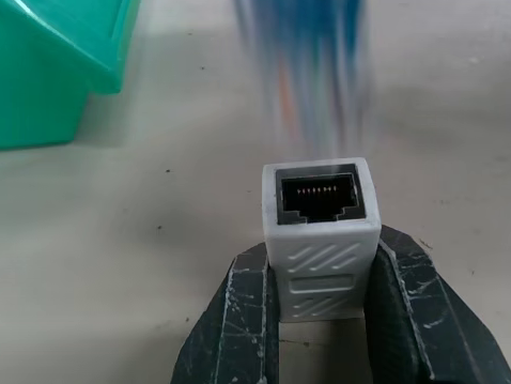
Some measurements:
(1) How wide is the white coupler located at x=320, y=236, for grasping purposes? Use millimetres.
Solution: approximately 20 mm
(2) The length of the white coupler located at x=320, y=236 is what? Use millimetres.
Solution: approximately 35 mm
